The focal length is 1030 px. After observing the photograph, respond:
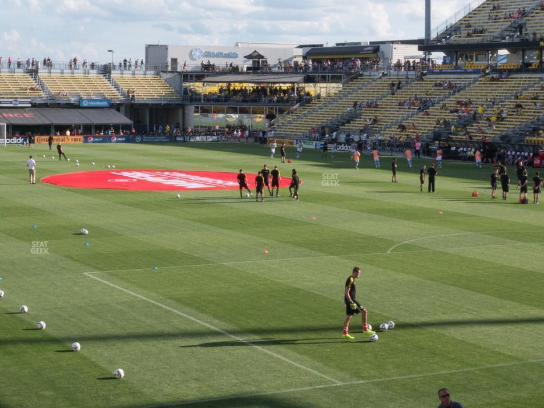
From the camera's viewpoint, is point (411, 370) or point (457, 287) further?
point (457, 287)

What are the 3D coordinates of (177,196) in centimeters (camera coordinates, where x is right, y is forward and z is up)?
(-410, 4472, 32)

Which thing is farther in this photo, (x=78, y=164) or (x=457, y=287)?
(x=78, y=164)

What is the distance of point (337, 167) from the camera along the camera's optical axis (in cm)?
6349

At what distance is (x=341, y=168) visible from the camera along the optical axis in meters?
62.5

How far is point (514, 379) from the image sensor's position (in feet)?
58.7

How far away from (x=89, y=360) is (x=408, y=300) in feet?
27.5

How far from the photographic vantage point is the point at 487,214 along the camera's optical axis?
3947cm

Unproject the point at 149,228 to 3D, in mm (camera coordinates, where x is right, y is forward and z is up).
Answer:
(-4133, 34555, -826)

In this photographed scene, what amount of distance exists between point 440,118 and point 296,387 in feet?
209

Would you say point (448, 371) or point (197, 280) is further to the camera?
point (197, 280)

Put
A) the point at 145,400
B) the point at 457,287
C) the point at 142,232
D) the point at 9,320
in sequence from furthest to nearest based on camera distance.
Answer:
1. the point at 142,232
2. the point at 457,287
3. the point at 9,320
4. the point at 145,400

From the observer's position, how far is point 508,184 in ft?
160

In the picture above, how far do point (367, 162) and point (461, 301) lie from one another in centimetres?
4524

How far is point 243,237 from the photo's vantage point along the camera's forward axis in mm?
32751

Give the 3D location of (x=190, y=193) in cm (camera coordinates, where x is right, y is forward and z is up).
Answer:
(-365, 4630, 49)

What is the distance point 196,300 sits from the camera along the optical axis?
23443 millimetres

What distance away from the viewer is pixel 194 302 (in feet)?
76.1

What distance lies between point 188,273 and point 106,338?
676 cm

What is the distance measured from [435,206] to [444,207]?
1.70 ft

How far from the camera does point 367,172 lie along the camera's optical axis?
59.7m

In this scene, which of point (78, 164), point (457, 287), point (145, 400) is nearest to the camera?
point (145, 400)

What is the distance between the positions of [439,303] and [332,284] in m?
2.95
